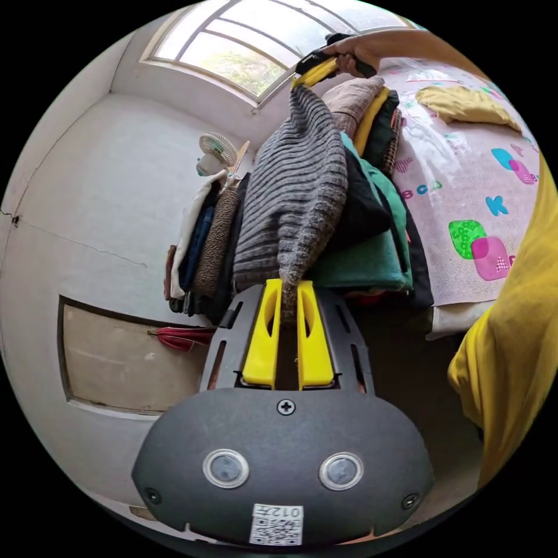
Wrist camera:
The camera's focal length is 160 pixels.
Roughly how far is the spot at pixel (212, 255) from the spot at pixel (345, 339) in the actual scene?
Best guess: 26 cm.
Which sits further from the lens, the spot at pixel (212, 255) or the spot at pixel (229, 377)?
The spot at pixel (212, 255) is the more distant one.
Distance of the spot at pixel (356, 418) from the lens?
4 cm, roughly.
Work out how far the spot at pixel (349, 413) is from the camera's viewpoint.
4 cm from the camera.
